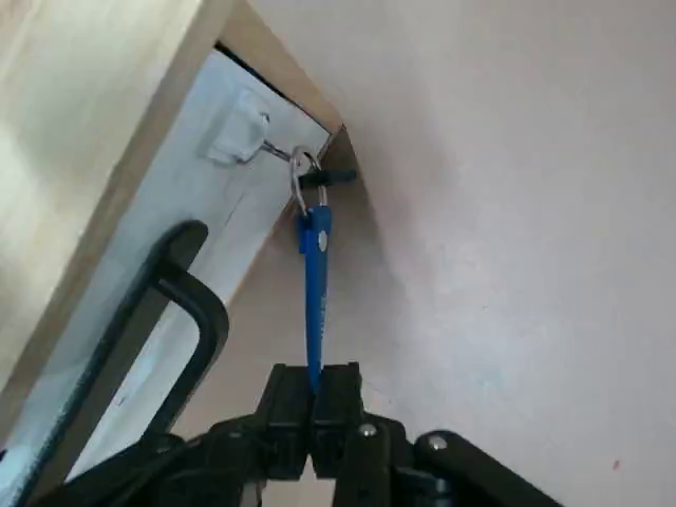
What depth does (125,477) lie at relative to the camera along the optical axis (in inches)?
3.37

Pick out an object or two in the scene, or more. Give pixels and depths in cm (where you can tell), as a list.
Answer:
- metal hook [276,151]: 16.7 cm
- blue key [318,286]
- white mount [241,129]: 12.8 cm
- black handle [191,301]: 14.2 cm
- metal ring [307,174]

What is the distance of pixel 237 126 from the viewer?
125mm

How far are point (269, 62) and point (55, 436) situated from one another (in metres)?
0.155

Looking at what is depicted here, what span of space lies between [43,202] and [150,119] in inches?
1.26

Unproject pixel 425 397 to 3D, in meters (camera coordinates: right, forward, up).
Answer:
(0.064, 0.310, -0.106)

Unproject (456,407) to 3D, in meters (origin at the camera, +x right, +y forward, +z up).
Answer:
(0.087, 0.308, -0.113)

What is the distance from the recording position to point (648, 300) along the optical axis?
27.6cm

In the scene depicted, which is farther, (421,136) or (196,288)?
(421,136)

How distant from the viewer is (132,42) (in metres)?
0.085

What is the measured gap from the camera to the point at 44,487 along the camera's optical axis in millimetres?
168

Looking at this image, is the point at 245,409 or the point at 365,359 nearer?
the point at 365,359

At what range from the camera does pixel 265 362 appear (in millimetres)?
322

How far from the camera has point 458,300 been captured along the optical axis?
29.3cm

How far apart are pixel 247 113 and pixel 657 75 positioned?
0.268 meters

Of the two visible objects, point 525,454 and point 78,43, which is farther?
point 525,454

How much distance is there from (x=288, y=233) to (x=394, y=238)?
0.077 meters

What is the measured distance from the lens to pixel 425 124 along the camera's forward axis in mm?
276
